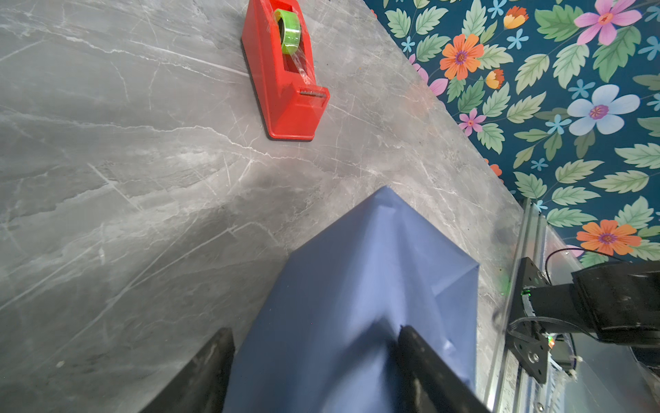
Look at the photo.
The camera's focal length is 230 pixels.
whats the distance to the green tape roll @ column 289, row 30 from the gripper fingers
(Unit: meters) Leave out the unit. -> 0.278
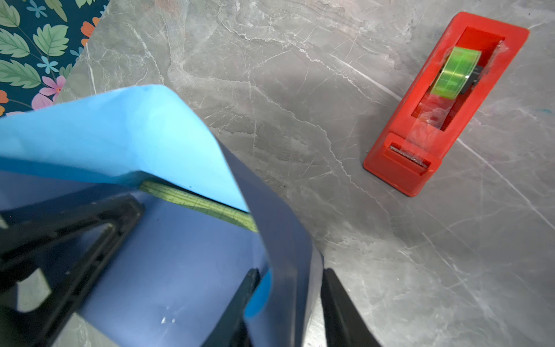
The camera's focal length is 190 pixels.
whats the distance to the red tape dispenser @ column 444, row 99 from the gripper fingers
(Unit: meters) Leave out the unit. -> 0.191
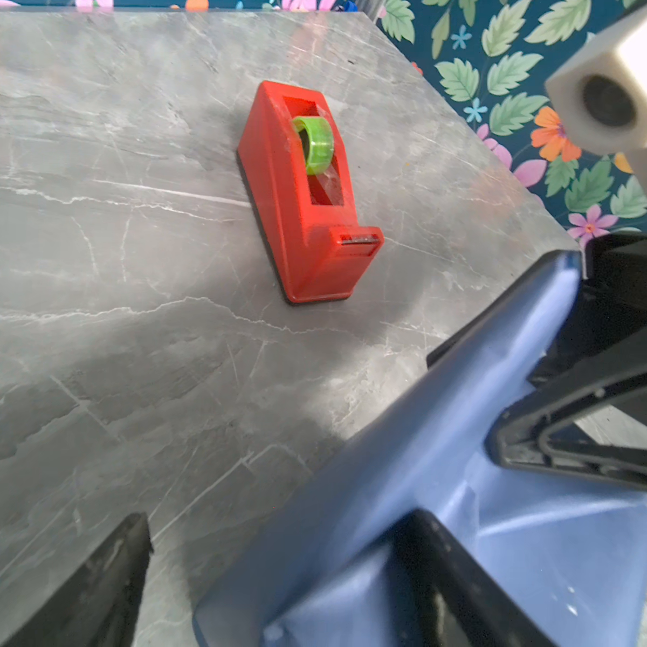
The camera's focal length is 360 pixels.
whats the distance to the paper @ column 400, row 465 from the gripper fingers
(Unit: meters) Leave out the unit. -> 0.037
